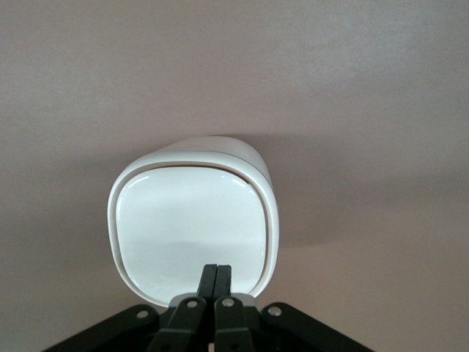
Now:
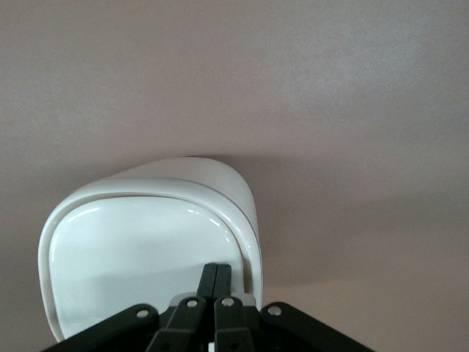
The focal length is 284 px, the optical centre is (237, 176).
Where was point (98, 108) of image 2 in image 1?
[132, 94]
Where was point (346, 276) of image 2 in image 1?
[347, 237]
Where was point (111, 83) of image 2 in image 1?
[143, 73]
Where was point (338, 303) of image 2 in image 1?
[340, 261]
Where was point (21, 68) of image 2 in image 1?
[65, 61]
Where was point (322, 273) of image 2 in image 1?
[326, 235]
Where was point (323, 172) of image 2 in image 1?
[327, 147]
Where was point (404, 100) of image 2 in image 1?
[398, 83]
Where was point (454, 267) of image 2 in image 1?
[440, 228]
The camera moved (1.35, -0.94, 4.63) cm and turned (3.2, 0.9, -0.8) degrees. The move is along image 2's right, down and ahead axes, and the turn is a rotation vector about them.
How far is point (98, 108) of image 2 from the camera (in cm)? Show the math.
In image 1: (132, 94)
Lens distortion: small
Corrected for the turn = (132, 94) rotated by (-3.2, -0.9, 0.8) degrees = (130, 109)
Parallax in x = 130 - 98 = 32 px
Pixels from centre = 130 - 237 = -107 px
Depth = (focal length × move right - pixels from centre × move ahead) / parallax = (284 × 1.35 - (-107) × 4.63) / 32 = (383.4 - (-495.41)) / 32 = 878.81 / 32 = 27.5 cm
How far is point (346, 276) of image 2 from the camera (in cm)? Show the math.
In image 1: (347, 237)
Lens distortion: small
Corrected for the turn = (347, 237) rotated by (-3.2, -0.9, 0.8) degrees = (342, 255)
Parallax in y = 255 - 276 = -21 px
Pixels from centre = 255 - 176 = 79 px
Depth = (focal length × move down - pixels from centre × move ahead) / parallax = (284 × (-0.94) - 79 × 4.63) / (-21) = (-266.96 - 365.77) / (-21) = -632.73 / (-21) = 30.1 cm
